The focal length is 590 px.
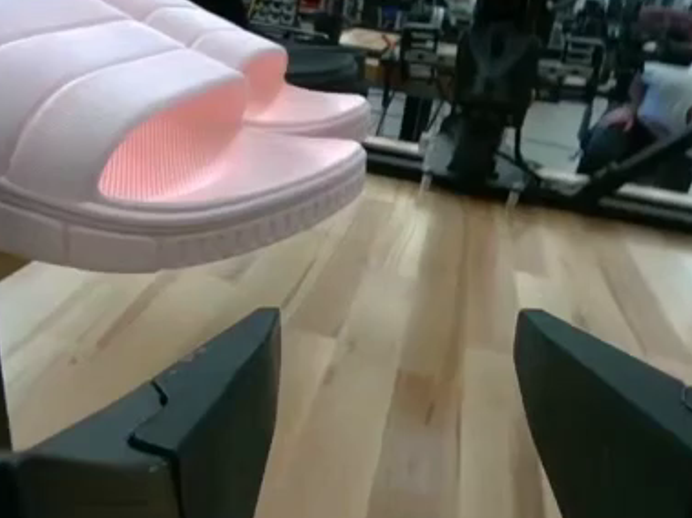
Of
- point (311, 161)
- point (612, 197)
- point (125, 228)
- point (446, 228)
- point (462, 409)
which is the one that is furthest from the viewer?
point (612, 197)

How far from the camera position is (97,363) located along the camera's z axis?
1.202 ft

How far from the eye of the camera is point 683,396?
0.072m

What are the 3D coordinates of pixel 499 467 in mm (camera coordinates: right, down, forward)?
(87, 118, 336)

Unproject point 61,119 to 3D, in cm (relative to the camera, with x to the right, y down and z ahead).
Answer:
(-7.6, -3.7, 15.6)

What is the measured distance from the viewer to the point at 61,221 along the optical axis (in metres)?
0.159

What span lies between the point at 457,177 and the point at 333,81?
0.419 meters

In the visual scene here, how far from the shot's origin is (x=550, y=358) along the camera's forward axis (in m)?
0.090

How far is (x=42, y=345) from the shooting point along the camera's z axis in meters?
0.375

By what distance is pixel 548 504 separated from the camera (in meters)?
0.318

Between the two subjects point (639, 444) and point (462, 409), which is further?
point (462, 409)

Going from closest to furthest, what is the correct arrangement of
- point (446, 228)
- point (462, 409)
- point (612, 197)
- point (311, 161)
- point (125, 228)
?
point (125, 228) → point (311, 161) → point (462, 409) → point (446, 228) → point (612, 197)

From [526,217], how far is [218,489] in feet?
2.228

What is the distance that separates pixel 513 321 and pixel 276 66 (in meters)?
0.288

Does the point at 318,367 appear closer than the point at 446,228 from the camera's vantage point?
Yes

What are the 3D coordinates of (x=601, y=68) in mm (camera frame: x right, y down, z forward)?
(236, -176, 533)

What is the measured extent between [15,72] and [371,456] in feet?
0.845

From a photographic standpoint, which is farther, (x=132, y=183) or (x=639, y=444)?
(x=132, y=183)

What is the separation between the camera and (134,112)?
16.4 centimetres

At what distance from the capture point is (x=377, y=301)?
479 millimetres

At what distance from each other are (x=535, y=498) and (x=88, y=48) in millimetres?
300

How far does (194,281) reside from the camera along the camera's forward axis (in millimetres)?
467

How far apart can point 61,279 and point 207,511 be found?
42.4 cm
